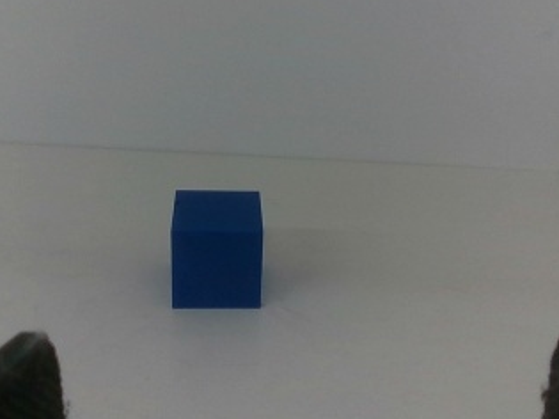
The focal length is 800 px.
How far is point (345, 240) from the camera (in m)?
0.538
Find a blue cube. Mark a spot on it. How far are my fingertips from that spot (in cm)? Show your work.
Where the fingertips would meet: pixel (303, 392), depth ≈ 11.9 cm
Blue cube: pixel (215, 251), depth ≈ 43.5 cm
Forward = object depth - fingertip depth = 43.5 - 11.9 = 31.6 cm
Right of the fingertips ≈ -2.8 cm
Down from the fingertips ≈ 0.9 cm
Straight-line distance = √(forward² + right² + down²) = √(31.6² + (-2.8)² + 0.9²) = 31.7 cm
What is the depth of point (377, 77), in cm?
63.6
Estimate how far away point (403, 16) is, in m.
0.615
